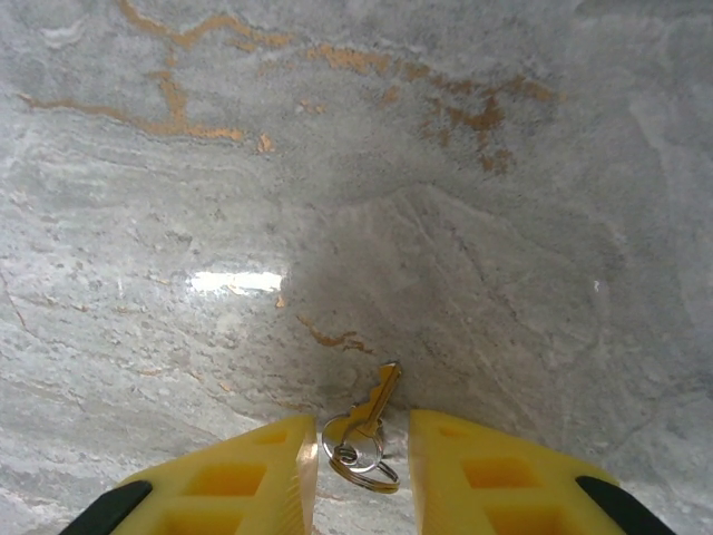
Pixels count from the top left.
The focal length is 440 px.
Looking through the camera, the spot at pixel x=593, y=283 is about 2.8 inches away.
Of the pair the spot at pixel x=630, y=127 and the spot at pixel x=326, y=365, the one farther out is the spot at pixel x=326, y=365.
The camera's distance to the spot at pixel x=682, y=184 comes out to 2.4 inches.
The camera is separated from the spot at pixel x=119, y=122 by 2.9 inches.
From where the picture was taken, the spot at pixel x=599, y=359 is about 3.0 inches away.
